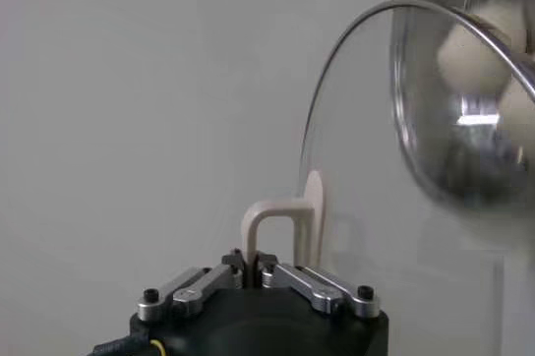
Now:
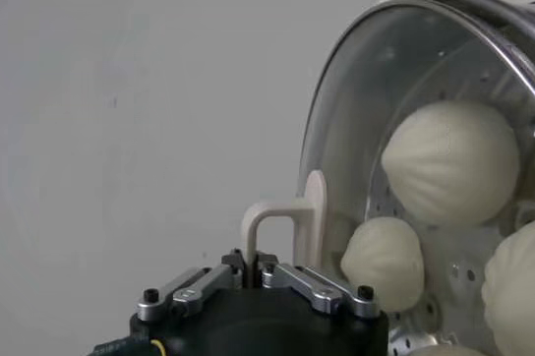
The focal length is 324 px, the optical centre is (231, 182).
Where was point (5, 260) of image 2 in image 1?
[131, 142]
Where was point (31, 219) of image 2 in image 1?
[149, 106]
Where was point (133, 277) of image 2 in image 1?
[234, 150]
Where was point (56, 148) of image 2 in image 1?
[166, 43]
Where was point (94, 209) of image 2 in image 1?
[199, 93]
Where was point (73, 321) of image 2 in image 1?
[186, 191]
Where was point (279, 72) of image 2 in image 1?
out of view
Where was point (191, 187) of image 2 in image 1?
[281, 65]
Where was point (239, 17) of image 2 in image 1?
out of view
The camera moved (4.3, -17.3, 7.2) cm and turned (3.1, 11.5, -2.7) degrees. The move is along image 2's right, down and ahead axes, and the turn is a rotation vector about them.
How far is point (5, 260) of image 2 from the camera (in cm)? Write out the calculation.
Match in image 1: (131, 142)
Lens distortion: small
Without the rotation = (131, 142) rotated by (-3.1, -11.5, 2.7) degrees = (57, 150)
Shift in y = 150 - 260 = -110 px
Pixels from centre = 150 - 182 = -32 px
Depth = (focal length * move down - pixels from centre * move ahead) / shift = (324 * (-17.3) - (-32) * 7.2) / (-110) = (-5605.2 - (-230.4)) / (-110) = -5374.8 / (-110) = 48.9 cm
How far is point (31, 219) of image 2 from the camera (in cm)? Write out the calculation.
Match in image 1: (149, 106)
Lens distortion: small
Without the rotation = (149, 106) rotated by (-3.1, -11.5, 2.7) degrees = (80, 114)
Shift in y = 114 - 219 = -105 px
Pixels from centre = 114 - 182 = -68 px
Depth = (focal length * move down - pixels from centre * move ahead) / shift = (324 * (-17.3) - (-68) * 7.2) / (-105) = (-5605.2 - (-489.6)) / (-105) = -5115.6 / (-105) = 48.7 cm
